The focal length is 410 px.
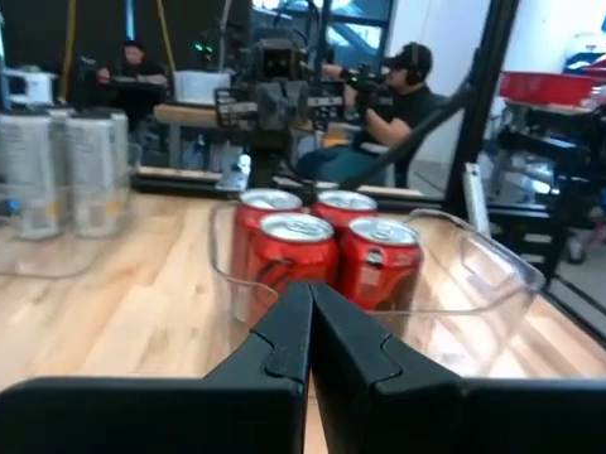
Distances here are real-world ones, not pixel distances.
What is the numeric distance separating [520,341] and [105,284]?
0.386m

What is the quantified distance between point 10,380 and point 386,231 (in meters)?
0.284

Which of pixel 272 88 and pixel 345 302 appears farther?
pixel 272 88

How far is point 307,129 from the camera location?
543mm

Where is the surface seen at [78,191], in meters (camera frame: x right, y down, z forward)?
(-0.293, -0.047, 0.511)

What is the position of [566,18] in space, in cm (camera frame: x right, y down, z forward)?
(195.0, -155.5, 318.8)

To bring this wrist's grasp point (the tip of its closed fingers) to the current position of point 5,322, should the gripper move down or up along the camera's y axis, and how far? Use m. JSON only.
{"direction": "down", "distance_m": 0.057}

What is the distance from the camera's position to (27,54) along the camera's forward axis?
127.30 inches

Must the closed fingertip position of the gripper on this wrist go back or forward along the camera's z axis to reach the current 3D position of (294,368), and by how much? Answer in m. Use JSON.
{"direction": "back", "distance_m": 0.048}

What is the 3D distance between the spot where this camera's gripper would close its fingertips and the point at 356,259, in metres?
0.191

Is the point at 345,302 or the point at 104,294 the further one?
the point at 104,294

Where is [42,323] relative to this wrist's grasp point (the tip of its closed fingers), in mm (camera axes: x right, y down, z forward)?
(-213, 59, 204)

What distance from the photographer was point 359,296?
29.8 cm

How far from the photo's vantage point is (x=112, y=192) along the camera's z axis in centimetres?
52.7

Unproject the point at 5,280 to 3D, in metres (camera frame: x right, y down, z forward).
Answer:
(-0.277, 0.050, 0.357)

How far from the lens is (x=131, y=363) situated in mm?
289

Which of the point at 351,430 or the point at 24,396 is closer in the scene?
the point at 24,396

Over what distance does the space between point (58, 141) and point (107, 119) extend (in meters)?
0.067

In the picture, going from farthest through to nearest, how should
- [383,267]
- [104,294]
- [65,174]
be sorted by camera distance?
[65,174] → [104,294] → [383,267]

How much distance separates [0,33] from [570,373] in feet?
14.284

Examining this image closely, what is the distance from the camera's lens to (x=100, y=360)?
0.288 metres

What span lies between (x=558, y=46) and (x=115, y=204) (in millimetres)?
3736

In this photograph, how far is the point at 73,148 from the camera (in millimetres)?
493

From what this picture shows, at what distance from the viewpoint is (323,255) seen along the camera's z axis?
0.963 ft

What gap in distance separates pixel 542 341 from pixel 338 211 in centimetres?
22.6

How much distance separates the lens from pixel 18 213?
477 mm

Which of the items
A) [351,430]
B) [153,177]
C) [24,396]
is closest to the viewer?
[24,396]
